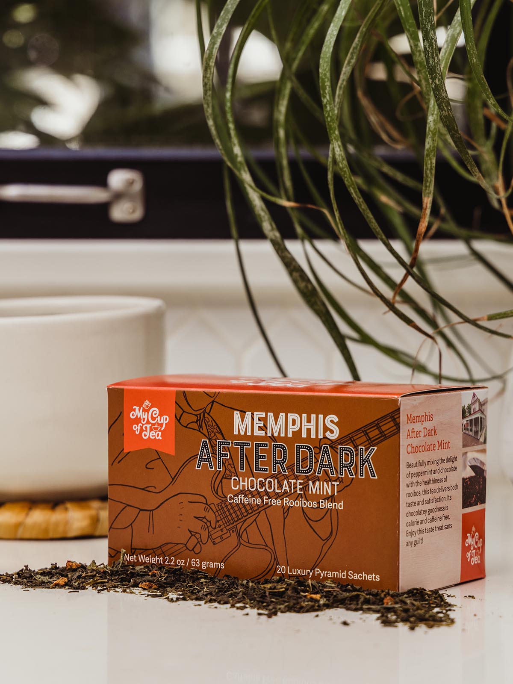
Query: Distance of the brown tea box from the lens in mm?
Result: around 583 millimetres
Query: What's the camera's distance to point <27, 459> in mm?
Result: around 697 millimetres
Query: What depth would a depth sensor at the camera report for point <422, 539> in mm?
Result: around 575 millimetres
